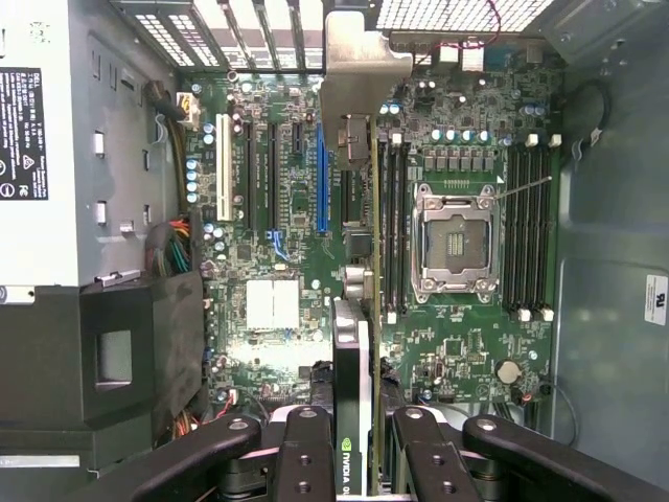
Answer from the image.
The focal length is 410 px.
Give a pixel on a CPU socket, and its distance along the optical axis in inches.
(457, 235), 14.0 inches
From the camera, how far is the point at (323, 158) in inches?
The point at (323, 158) sits about 13.6 inches away.
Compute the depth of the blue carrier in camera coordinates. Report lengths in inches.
I can't find the blue carrier in this picture.
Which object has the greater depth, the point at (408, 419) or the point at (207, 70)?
The point at (207, 70), it's more distant.
